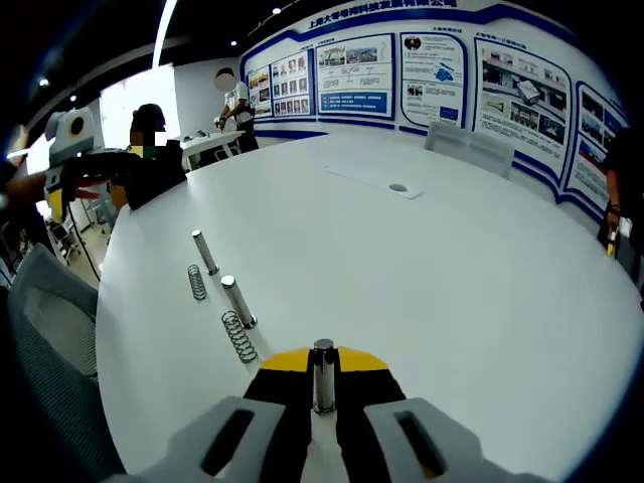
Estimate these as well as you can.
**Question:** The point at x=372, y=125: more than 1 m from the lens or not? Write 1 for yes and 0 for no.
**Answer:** 1

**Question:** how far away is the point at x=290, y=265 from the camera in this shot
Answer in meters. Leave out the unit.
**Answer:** 0.244

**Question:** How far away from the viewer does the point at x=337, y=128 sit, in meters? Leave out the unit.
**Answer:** 2.491

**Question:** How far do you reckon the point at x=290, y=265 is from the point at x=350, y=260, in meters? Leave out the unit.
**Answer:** 0.071

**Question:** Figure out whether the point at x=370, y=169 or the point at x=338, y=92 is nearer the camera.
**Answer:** point at x=370, y=169

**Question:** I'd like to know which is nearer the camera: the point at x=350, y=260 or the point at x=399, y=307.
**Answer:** point at x=399, y=307

